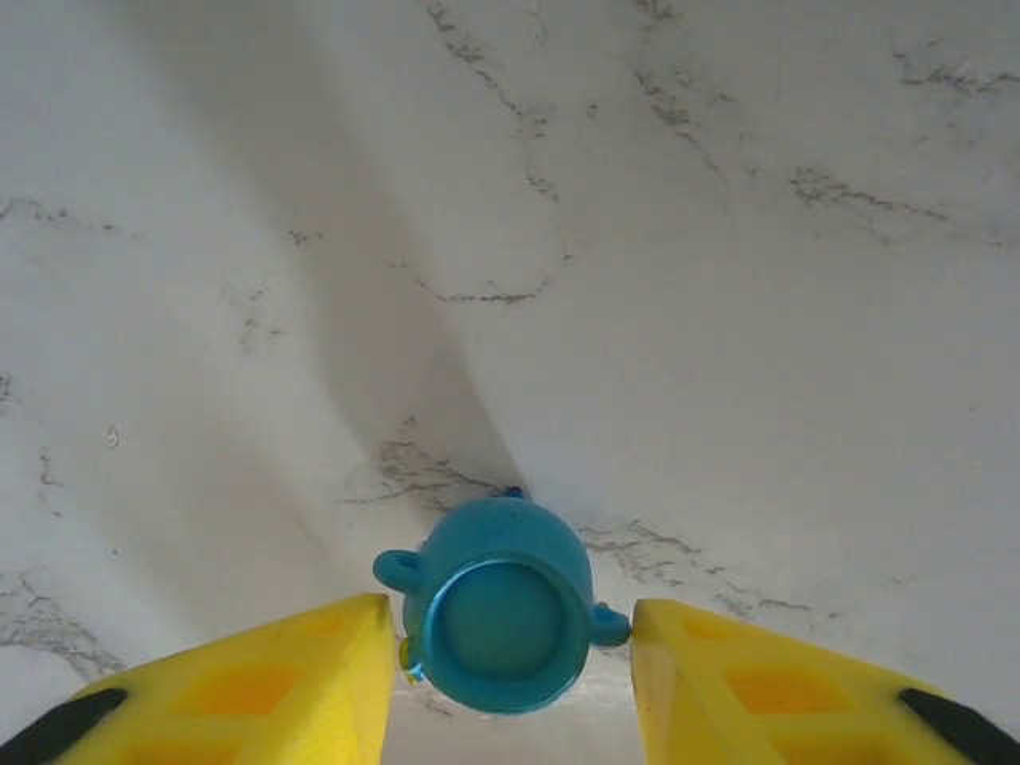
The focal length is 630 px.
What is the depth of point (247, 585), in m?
0.129
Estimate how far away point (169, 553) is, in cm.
12.9
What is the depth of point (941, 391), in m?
0.122
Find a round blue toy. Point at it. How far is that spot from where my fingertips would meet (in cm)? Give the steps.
Where the fingertips would meet: at (513, 629), depth ≈ 9.3 cm
Round blue toy: at (504, 617), depth ≈ 8.4 cm
Ahead = object depth − fingertip depth = 8.4 − 9.3 = -0.9 cm
Right of the fingertips ≈ -0.1 cm
Down from the fingertips ≈ -0.5 cm
Distance = √(ahead² + right² + down²) = √((-0.9)² + (-0.1)² + (-0.5)²) = 1.0 cm
